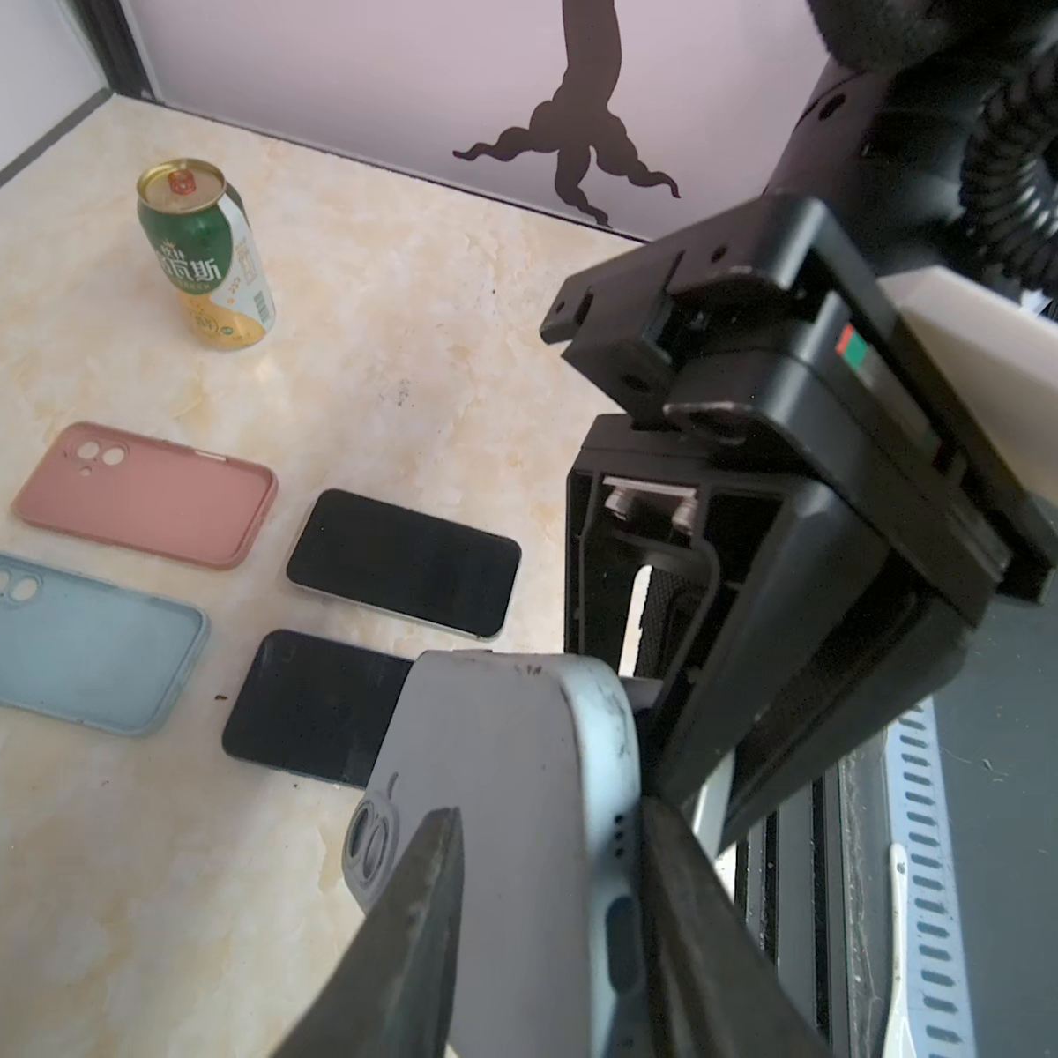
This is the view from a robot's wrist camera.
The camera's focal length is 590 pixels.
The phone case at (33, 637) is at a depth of 35.0 cm.
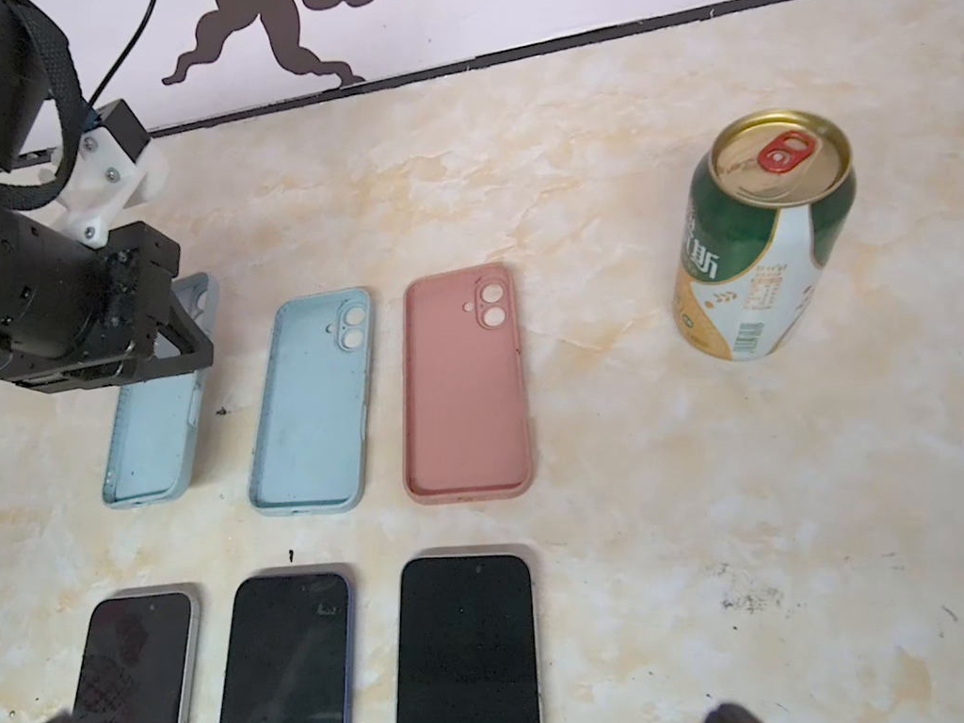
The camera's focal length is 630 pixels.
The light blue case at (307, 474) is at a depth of 39.6 cm.
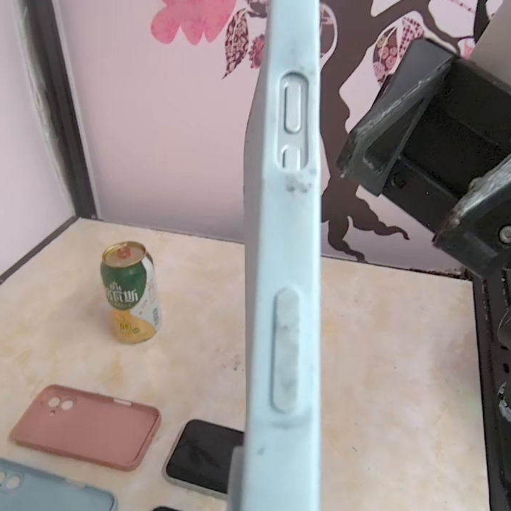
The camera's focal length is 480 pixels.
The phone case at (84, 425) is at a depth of 53.9 cm.
